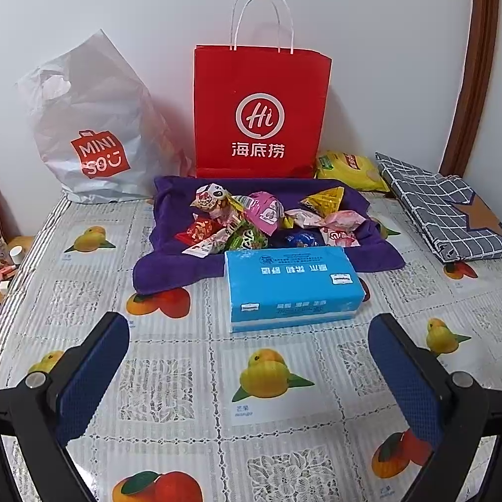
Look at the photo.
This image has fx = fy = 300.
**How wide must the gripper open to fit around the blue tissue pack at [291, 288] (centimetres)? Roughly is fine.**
Approximately 9 cm

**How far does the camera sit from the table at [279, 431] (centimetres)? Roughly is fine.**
Approximately 25 cm

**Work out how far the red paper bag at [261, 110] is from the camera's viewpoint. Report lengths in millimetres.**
Approximately 493 mm

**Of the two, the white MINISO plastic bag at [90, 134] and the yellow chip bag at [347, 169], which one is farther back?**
The yellow chip bag

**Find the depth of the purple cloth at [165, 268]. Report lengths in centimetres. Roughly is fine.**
Approximately 37 cm

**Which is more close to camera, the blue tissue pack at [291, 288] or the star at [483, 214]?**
The blue tissue pack

